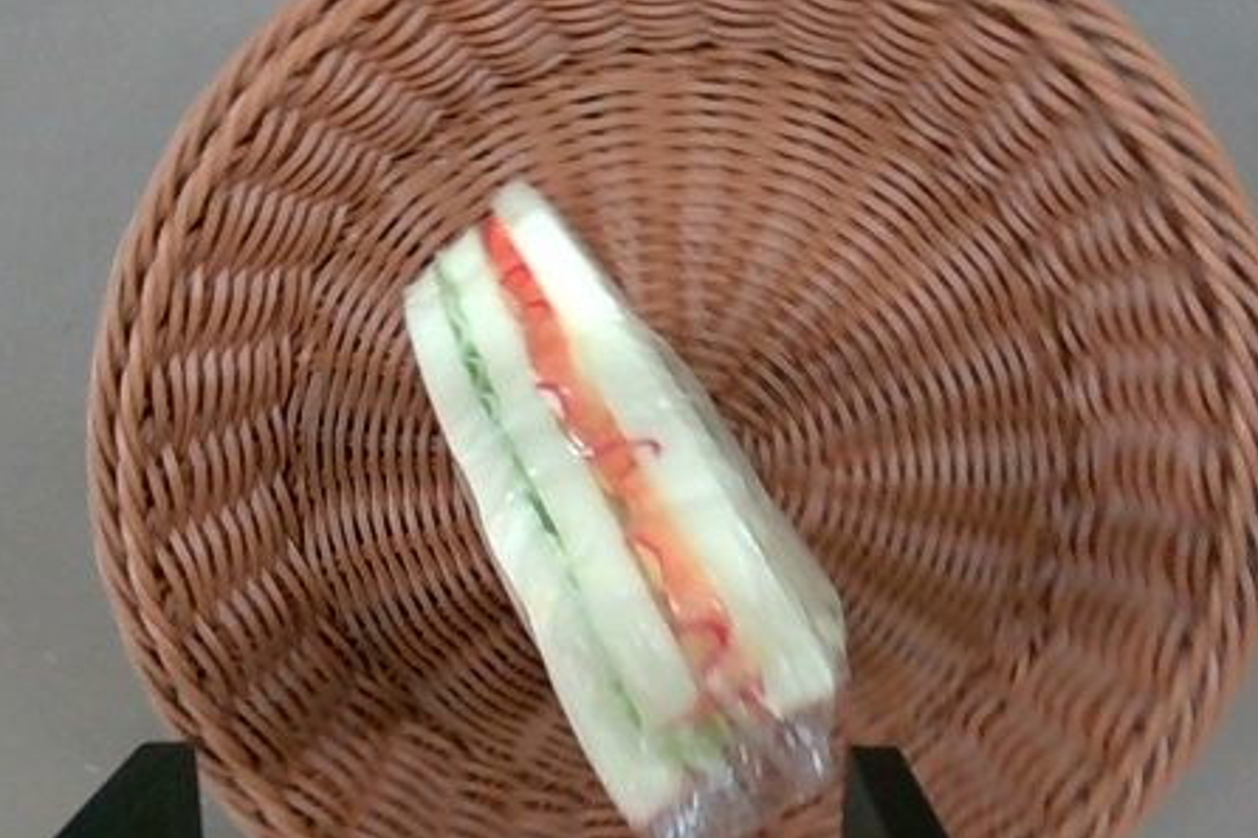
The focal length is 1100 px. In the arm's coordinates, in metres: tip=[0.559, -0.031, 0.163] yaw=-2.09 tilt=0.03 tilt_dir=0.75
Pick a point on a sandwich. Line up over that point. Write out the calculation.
Sandwich: at (619, 529)
Spot straight below the gripper: (555, 638)
Error right in the image ≈ 0.012 m
Error up in the image ≈ 0.019 m
Image right, in the arm's axes = (cos(yaw), sin(yaw)) = (cos(-2.09), sin(-2.09)) = (-0.496, -0.868)
Image up, in the arm's axes = (-sin(yaw), cos(yaw)) = (0.868, -0.496)
Move = error right * image right + error up * image up = 0.012 * (-0.496, -0.868) + 0.019 * (0.868, -0.496) = (0.011, -0.020) m
Goal = tip + move = (0.559, -0.031) + (0.011, -0.020) = (0.570, -0.051) m
Length of the move = sqrt(0.011^2 + (-0.020)^2) = 0.023 m
Lined up already (within 0.02 m)? 0.023 >= 0.02, so no
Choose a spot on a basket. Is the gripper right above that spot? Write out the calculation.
Basket: at (1028, 283)
Spot straight below the gripper: (555, 638)
Error right in the image ≈ 0.123 m
Error up in the image ≈ 0.063 m
Image right, in the arm's axes = (cos(yaw), sin(yaw)) = (cos(-2.09), sin(-2.09)) = (-0.496, -0.868)
Image up, in the arm's axes = (-sin(yaw), cos(yaw)) = (0.868, -0.496)
Move = error right * image right + error up * image up = 0.123 * (-0.496, -0.868) + 0.063 * (0.868, -0.496) = (-0.006, -0.138) m
Goal = tip + move = (0.559, -0.031) + (-0.006, -0.138) = (0.553, -0.169) m
Length of the move = sqrt((-0.006)^2 + (-0.138)^2) = 0.138 m
Lined up (within 0.02 m)? 0.138 >= 0.02, so no
